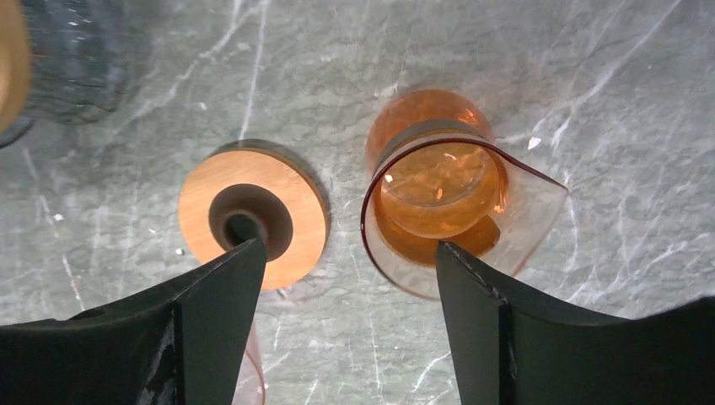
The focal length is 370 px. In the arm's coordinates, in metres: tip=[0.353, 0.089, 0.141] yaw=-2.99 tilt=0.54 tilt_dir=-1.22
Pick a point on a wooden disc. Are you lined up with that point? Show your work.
Wooden disc: at (242, 166)
Spot straight below the gripper: (377, 167)
Error right in the image: about -0.100 m
Error up in the image: about 0.000 m
Image right, in the arm's axes = (cos(yaw), sin(yaw)) = (cos(-2.99), sin(-2.99)) = (-0.989, -0.151)
Image up, in the arm's axes = (-sin(yaw), cos(yaw)) = (0.151, -0.989)
Move = error right * image right + error up * image up = -0.100 * (-0.989, -0.151) + 0.000 * (0.151, -0.989) = (0.099, 0.015) m
Target = tip + move = (0.353, 0.089) + (0.099, 0.015) = (0.452, 0.104) m
Distance to move = sqrt(0.099^2 + 0.015^2) = 0.100 m
Lined up (within 0.02 m)? 0.100 >= 0.02, so no
